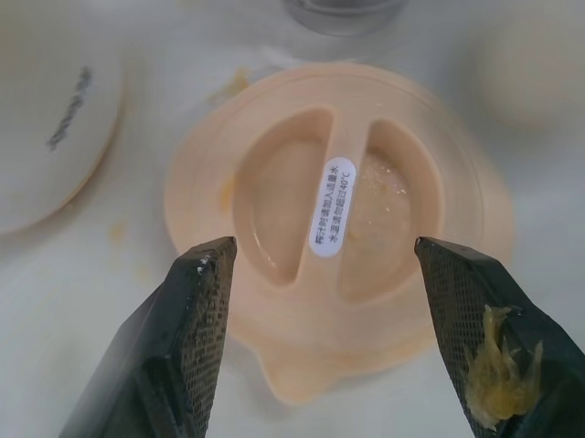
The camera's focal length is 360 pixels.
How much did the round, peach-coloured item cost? The photo cannot tell that.
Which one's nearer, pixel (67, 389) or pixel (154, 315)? Pixel (154, 315) is nearer.
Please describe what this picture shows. Two dark, textured gripper fingers are positioned over a round, peach-coloured lid bearing a white label with Chinese text, which rests on a pale surface with other blurred objects around it.
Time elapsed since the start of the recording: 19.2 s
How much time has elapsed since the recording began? 19.2 s
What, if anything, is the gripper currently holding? The gripper does not appear to be holding any object, although some yellowish residue is stuck to its right finger.
